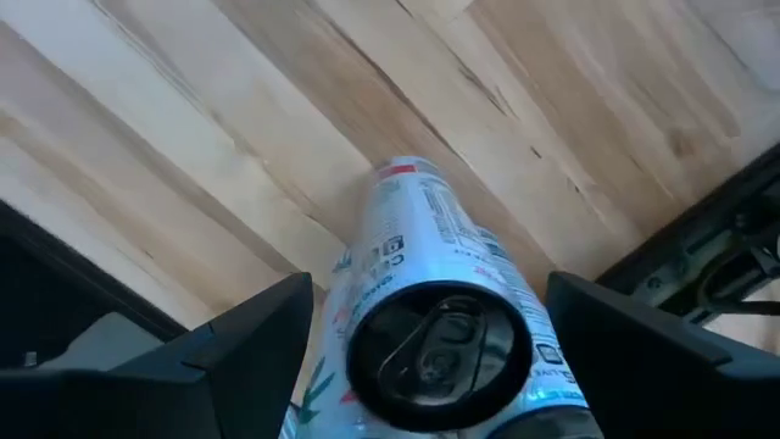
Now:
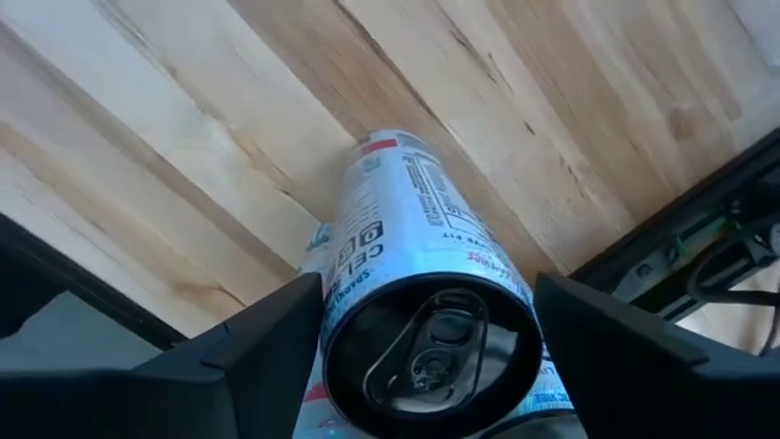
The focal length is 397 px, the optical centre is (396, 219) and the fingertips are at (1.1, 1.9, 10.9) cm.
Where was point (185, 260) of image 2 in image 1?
[223, 282]
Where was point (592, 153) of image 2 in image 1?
[597, 172]
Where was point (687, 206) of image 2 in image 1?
[695, 220]
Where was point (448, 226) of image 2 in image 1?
[459, 244]
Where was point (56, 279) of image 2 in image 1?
[106, 301]
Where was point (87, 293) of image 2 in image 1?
[133, 313]
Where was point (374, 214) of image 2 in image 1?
[395, 229]
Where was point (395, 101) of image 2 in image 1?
[410, 132]
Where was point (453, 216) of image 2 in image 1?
[464, 236]
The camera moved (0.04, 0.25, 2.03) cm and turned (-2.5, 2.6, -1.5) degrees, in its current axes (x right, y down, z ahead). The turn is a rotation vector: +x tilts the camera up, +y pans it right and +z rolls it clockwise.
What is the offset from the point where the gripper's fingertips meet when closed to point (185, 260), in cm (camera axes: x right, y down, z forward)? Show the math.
In image 1: (223, 282)
Lens distortion: small
Corrected for the turn = (223, 282) rotated by (2.5, -2.6, 1.5) degrees = (201, 261)
Disparity in x = 201 - 185 = 16 px
Pixels from centre = 201 - 396 = -195 px
Depth = (focal length · move right - pixels from centre · move ahead) / disparity = (397 · 0.04 - (-195) · 2.03) / 16 = (15.88 - (-395.85)) / 16 = 411.73 / 16 = 25.7 cm
Right of the camera ≈ -13.8 cm
Down from the camera ≈ 2.7 cm
From the fingertips = (right, down, depth) - fingertips = (-13.8, 2.7, 25.7) - (1.1, 1.9, 10.9) = (-14.9, 0.8, 14.8) cm
Between the fingers? no
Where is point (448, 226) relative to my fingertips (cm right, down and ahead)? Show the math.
In image 1: (459, 244)
Lens distortion: small
Corrected for the turn = (459, 244) rotated by (2.5, -2.6, 1.5) degrees = (440, 228)
Disparity in x = 440 - 448 = -8 px, too small to triangulate
Depth ≈ 10.8 cm
Right of the camera = (x - centre x) · depth / focal length = (448 - 396) · 10.8 / 397 = 1.4 cm
Down from the camera = (y - centre y) · depth / focal length = (226 - 219) · 10.8 / 397 = 0.2 cm
From the fingertips = (right, down, depth) - fingertips = (1.4, 0.2, 10.8) - (1.1, 1.9, 10.9) = (0.3, -1.7, -0.1) cm
Between the fingers? maybe
